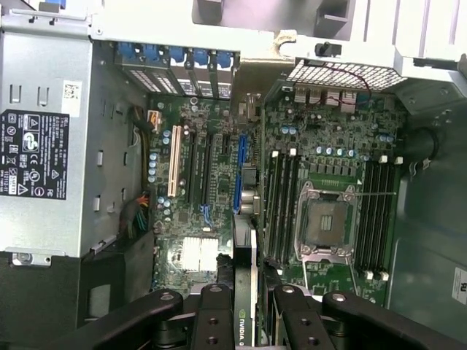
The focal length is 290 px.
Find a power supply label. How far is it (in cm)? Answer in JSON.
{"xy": [33, 154], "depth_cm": 21.1}
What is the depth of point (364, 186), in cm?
36.6
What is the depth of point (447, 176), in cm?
29.3
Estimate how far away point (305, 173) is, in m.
0.364
